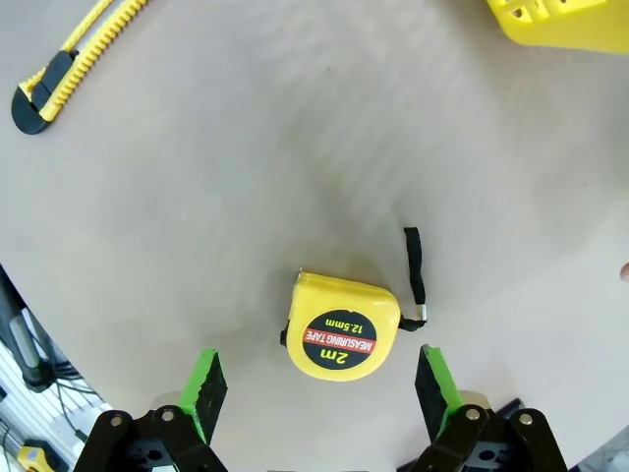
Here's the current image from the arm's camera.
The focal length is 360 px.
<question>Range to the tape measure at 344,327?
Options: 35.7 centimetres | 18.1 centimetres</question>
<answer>18.1 centimetres</answer>
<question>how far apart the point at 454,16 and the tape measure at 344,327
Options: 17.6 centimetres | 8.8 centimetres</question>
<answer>17.6 centimetres</answer>
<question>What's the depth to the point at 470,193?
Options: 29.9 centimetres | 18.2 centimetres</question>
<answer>18.2 centimetres</answer>
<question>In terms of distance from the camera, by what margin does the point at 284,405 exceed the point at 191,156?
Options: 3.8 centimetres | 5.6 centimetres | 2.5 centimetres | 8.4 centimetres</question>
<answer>5.6 centimetres</answer>
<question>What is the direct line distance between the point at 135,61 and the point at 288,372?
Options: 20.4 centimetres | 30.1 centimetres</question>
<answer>20.4 centimetres</answer>
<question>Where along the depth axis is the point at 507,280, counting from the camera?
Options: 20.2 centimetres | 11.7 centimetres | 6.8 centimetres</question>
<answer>20.2 centimetres</answer>
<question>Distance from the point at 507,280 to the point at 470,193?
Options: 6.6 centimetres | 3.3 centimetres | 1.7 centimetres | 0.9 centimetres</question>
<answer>6.6 centimetres</answer>
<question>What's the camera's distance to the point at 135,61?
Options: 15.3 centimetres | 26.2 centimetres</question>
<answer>15.3 centimetres</answer>
